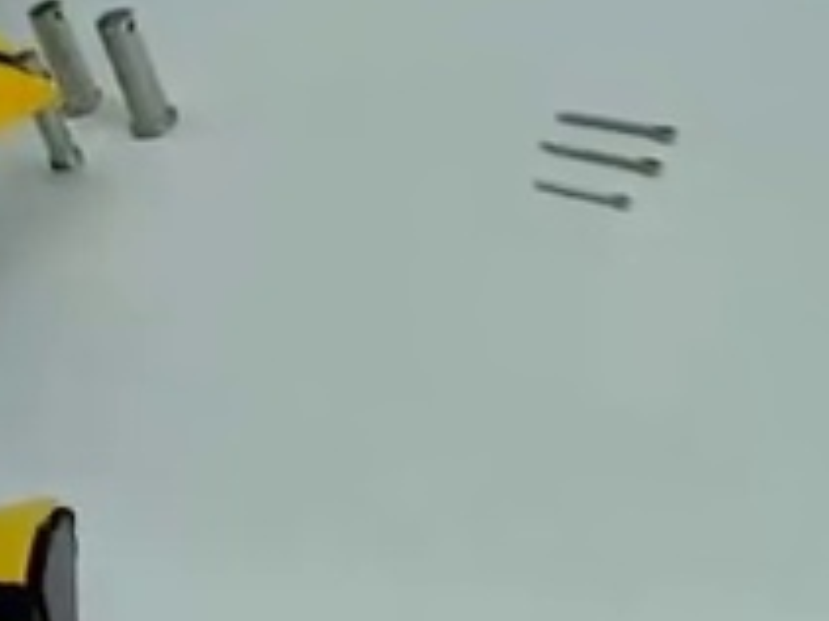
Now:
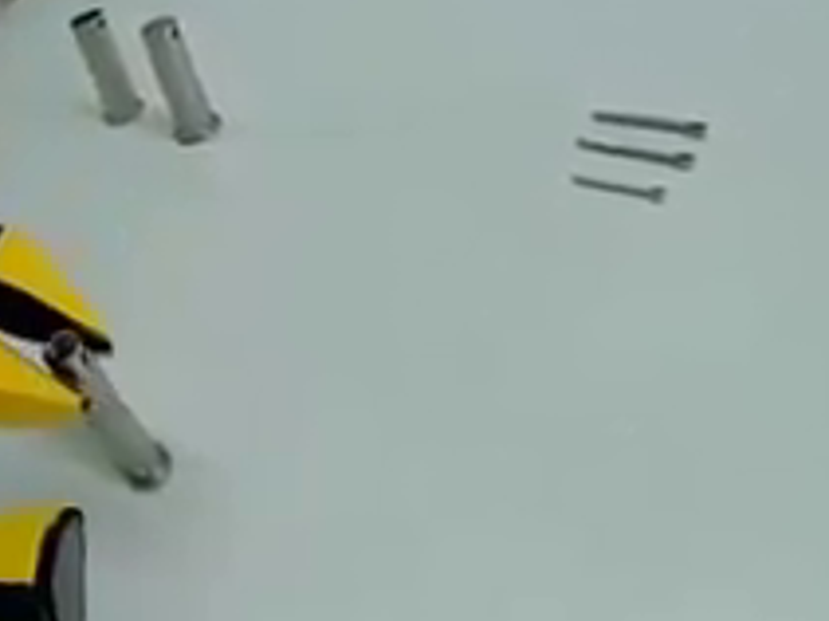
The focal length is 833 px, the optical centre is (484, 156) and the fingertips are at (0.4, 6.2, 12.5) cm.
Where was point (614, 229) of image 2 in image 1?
[583, 234]
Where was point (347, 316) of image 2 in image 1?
[305, 321]
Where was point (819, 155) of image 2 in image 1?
[794, 161]
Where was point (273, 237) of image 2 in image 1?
[229, 237]
